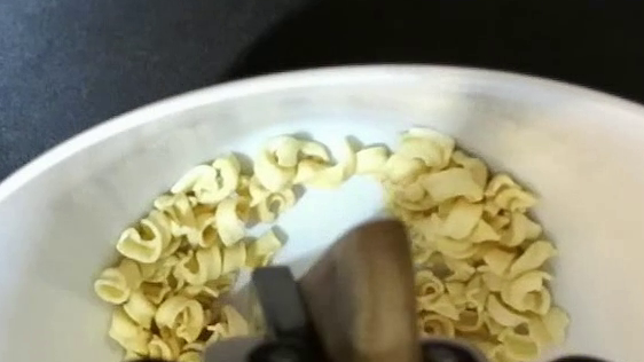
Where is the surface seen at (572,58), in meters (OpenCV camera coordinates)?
(0.096, -0.047, 0.359)

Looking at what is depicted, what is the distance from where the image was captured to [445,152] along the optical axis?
29.6cm

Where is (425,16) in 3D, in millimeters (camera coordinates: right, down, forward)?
(39, -64, 350)

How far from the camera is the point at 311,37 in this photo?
351mm

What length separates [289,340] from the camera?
136 millimetres

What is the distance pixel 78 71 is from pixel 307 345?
0.830ft

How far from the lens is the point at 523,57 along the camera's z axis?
14.08 inches

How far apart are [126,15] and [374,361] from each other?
25.6 cm

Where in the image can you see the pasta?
(182, 253)

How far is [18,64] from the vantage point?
1.159 feet

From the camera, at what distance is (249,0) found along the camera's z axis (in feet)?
1.137

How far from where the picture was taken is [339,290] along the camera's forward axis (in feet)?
0.443

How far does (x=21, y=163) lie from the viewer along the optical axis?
369 millimetres

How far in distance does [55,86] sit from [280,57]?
0.322 feet

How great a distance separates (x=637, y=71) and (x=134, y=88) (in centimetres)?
20.1
